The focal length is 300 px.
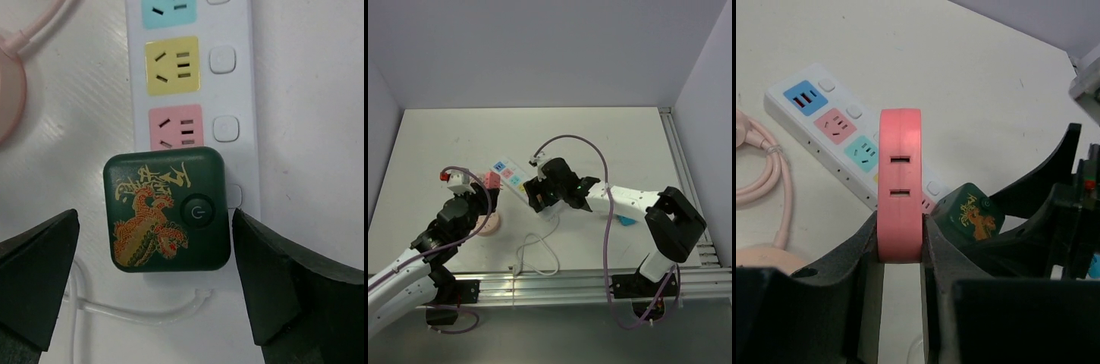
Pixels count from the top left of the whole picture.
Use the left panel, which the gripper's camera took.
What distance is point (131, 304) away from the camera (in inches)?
9.15

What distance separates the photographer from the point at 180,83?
0.186 m

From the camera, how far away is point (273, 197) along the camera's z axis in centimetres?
21.3

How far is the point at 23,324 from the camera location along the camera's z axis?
0.090 metres

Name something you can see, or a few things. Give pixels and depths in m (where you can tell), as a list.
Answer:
- plug [166,209]: 0.133 m
- white power strip [242,91]: 0.182 m
- white cable [136,316]

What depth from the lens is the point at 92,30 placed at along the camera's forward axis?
21.9 cm

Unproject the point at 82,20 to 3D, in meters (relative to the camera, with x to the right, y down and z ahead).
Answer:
(-0.075, -0.123, 0.220)

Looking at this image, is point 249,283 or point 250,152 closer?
point 249,283

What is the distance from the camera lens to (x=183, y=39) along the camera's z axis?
18.3 cm

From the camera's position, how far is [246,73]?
0.181 m

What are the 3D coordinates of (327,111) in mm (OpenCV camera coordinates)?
(97, -47, 205)

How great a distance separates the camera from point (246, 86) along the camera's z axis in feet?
0.595

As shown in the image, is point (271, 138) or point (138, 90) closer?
point (138, 90)

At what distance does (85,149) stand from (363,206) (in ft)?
0.664

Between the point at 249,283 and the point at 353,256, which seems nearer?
the point at 249,283

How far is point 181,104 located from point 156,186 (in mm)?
75

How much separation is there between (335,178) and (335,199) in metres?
0.015

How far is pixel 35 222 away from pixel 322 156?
0.223 m
